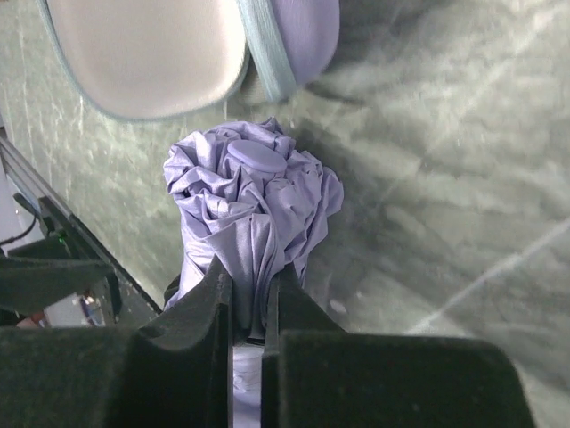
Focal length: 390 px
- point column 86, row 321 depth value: 50 centimetres
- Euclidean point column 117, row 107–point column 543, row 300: 16 centimetres
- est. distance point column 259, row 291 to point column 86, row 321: 49 centimetres
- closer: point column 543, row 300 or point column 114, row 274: point column 543, row 300
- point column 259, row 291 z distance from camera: 10 centimetres
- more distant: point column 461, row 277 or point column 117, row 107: point column 117, row 107
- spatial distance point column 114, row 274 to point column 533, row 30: 39 centimetres
